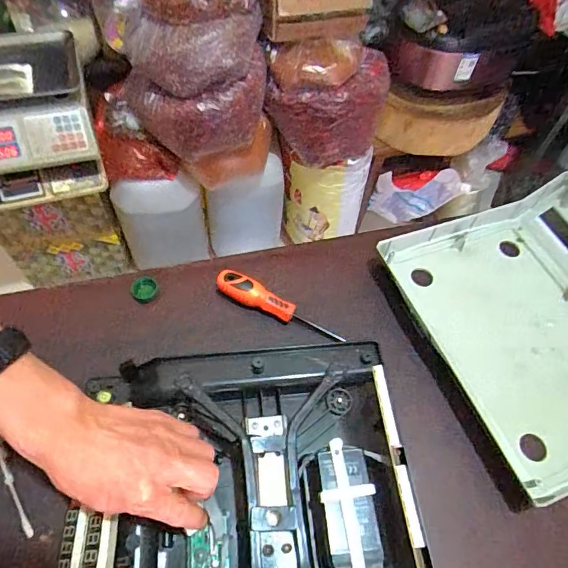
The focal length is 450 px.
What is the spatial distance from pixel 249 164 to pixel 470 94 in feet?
2.099

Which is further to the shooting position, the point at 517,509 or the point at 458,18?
the point at 458,18

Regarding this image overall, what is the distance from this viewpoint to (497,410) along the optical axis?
20.72 inches

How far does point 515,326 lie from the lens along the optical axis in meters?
0.595

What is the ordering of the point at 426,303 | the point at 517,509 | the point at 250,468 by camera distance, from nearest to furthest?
the point at 250,468, the point at 517,509, the point at 426,303

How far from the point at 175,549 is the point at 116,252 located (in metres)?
1.061

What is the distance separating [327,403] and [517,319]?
11.76 inches

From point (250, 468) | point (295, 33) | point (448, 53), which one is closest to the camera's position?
point (250, 468)

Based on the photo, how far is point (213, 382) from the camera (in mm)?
480

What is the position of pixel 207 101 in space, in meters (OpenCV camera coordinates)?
(-0.162, -0.389, 0.953)

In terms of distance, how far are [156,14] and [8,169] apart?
1.484 ft

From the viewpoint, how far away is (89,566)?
36.4 cm

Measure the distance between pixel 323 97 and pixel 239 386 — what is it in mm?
792

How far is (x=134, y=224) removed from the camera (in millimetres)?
1225

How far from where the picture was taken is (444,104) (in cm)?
125.8

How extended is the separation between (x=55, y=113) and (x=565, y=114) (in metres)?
1.802

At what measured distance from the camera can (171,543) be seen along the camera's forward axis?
42.0 cm

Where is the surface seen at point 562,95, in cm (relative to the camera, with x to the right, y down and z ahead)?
(109.5, -73.9, 176.3)

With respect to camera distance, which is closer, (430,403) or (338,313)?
(430,403)

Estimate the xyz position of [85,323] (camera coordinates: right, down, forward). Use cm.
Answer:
(-23.3, 4.7, 52.5)

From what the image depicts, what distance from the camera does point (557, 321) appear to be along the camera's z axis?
1.980ft

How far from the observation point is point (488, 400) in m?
0.532

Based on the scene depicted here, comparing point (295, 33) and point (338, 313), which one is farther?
point (295, 33)
